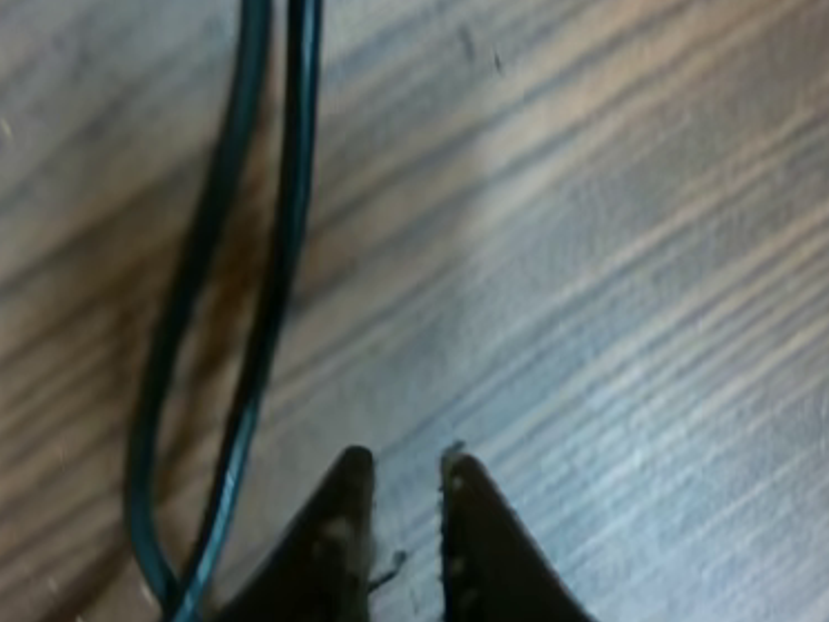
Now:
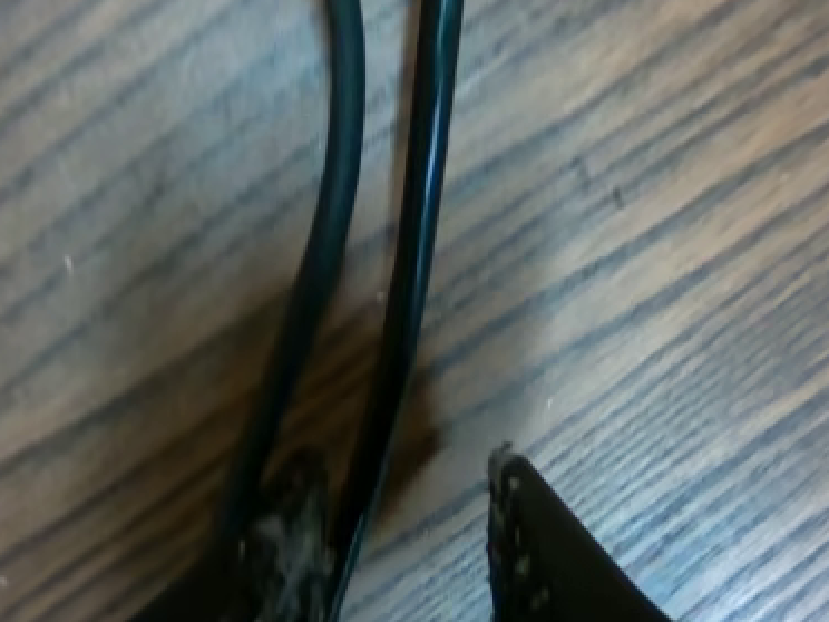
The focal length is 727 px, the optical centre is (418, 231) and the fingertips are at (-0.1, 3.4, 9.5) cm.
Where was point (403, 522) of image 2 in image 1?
[314, 341]
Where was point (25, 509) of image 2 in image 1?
out of view
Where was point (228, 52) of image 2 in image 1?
out of view
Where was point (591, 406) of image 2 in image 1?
[475, 248]
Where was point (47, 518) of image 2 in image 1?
[7, 348]
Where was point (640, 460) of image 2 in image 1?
[518, 293]
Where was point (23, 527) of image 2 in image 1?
out of view
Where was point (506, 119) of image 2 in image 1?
out of view
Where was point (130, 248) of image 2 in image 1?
[62, 115]
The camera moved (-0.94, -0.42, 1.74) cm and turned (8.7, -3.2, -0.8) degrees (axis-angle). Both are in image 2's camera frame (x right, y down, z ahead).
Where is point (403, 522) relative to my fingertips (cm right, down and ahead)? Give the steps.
In image 1: (314, 341)
Lens distortion: small
Corrected for the turn = (314, 341) rotated by (-8.7, 3.2, 0.8) degrees = (350, 455)
Parallax in y = 455 - 522 = -67 px
Pixels from centre = 455 - 231 = 224 px
Depth = (focal length * move down - pixels from centre * move ahead) / parallax = (727 * (-0.42) - 224 * 1.74) / (-67) = (-305.34 - 389.76) / (-67) = -695.1 / (-67) = 10.4 cm
Right of the camera = (x - centre x) * depth / focal length = (403 - 418) * 10.4 / 727 = -0.2 cm
Down from the camera = (y - centre y) * depth / focal length = (522 - 231) * 10.4 / 727 = 4.2 cm
From the fingertips = (right, down, depth) - fingertips = (-0.2, 4.2, 10.4) - (-0.1, 3.4, 9.5) = (-0.1, 0.8, 0.9) cm
Between the fingers? maybe
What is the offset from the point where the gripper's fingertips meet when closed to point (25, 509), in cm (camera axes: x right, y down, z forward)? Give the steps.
In image 1: out of view, so can't triangulate
Depth by eye: about 10.6 cm
Right of the camera = (x - centre x) * depth / focal length = (25 - 418) * 10.6 / 727 = -5.7 cm
Down from the camera = (y - centre y) * depth / focal length = (509 - 231) * 10.6 / 727 = 4.1 cm
From the fingertips = (right, down, depth) - fingertips = (-5.7, 4.1, 10.6) - (-0.1, 3.4, 9.5) = (-5.6, 0.7, 1.1) cm
Between the fingers? no
